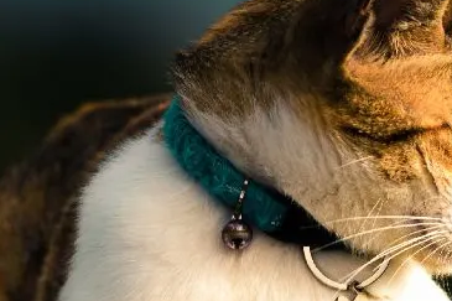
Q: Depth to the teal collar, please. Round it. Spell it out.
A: Sixty-eight centimetres
